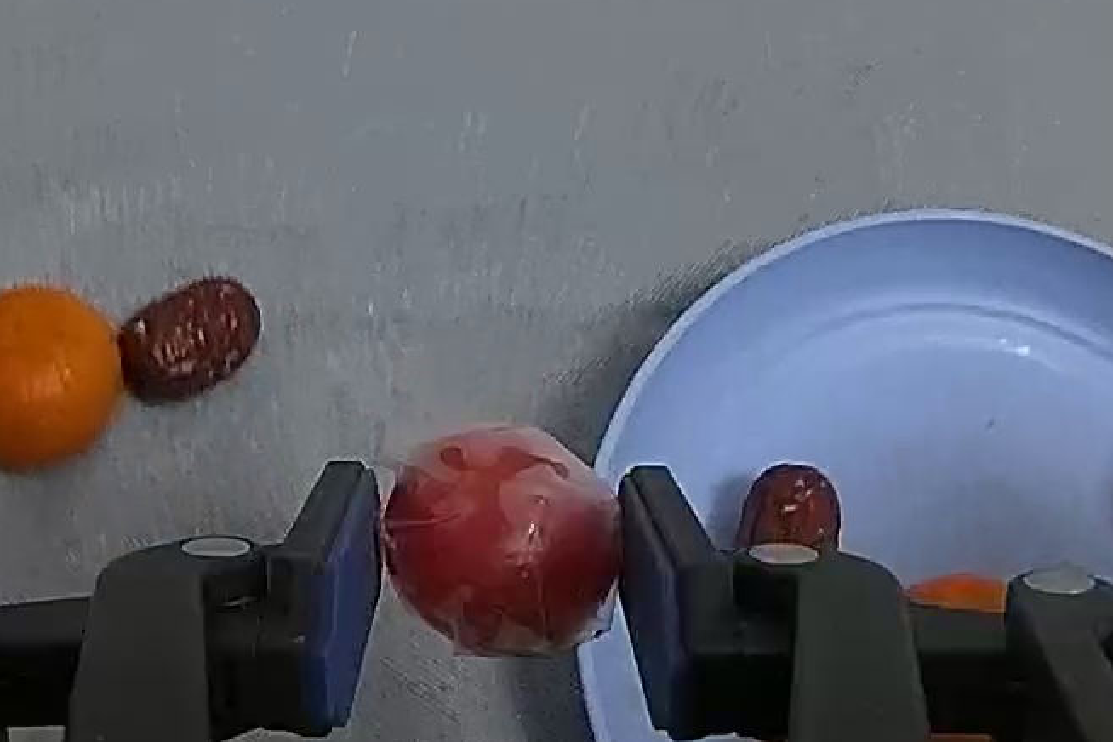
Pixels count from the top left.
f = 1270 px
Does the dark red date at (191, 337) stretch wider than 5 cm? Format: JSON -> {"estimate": false}
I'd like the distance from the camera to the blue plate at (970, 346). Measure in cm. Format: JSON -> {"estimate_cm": 29.3}
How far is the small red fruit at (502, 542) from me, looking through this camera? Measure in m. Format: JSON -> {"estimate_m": 0.141}
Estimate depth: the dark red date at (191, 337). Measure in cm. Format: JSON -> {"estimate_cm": 25.8}
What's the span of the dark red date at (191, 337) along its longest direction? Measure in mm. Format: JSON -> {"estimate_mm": 33}
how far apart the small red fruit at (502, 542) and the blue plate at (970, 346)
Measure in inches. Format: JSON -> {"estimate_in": 7.4}
